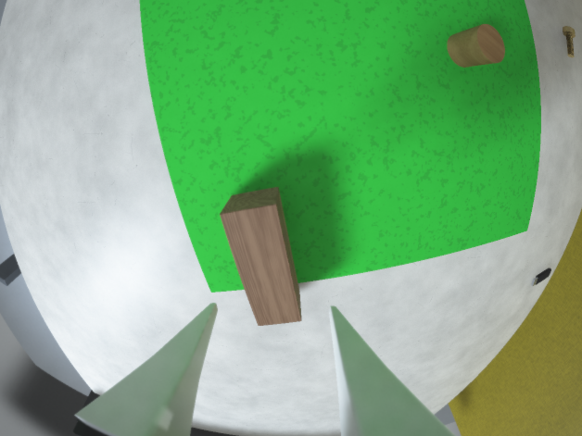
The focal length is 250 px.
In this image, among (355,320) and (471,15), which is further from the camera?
(355,320)

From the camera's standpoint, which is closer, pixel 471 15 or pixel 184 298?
pixel 471 15

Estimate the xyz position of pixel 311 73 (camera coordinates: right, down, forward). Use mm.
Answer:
(15, -102, 155)

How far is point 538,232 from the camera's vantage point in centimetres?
21.5

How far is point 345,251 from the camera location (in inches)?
8.38

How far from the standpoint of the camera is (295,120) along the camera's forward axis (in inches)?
6.66

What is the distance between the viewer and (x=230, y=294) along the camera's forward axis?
0.233 meters

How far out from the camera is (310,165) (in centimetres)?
18.3

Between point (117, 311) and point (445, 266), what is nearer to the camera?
point (445, 266)

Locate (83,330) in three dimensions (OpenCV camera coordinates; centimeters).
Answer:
(-33.5, 18.2, 27.5)

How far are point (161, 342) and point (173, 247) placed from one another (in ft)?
0.529

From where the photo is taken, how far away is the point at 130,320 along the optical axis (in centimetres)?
25.6

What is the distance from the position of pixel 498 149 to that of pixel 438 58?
105 mm

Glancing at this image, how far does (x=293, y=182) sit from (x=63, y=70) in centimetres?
25.3

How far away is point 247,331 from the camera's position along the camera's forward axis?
0.256 metres

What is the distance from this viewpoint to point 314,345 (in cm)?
26.8

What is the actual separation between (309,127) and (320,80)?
36 millimetres

